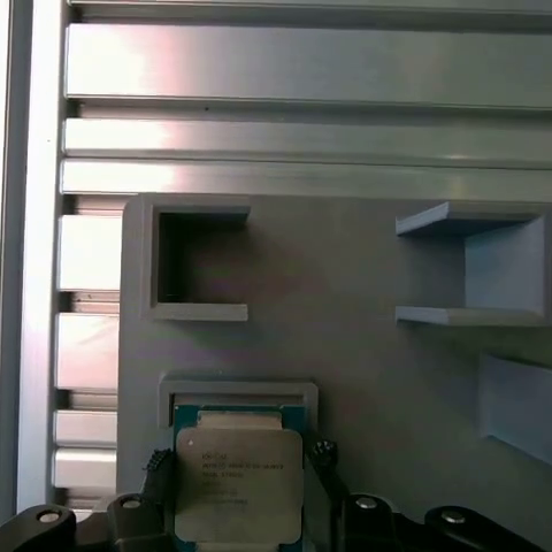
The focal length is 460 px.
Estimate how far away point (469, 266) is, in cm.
17.4
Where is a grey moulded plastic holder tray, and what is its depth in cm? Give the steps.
Position in the image: (508, 265)
Edge pixels: (474, 204), (474, 326)
Apparent size = 326 − 204 = 122 px
True size ≈ 3.8 cm
Depth = focal length × true size / apparent size = 460 × 3.8 / 122 = 14.3 cm
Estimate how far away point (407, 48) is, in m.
0.185
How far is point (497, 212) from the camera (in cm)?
14.1
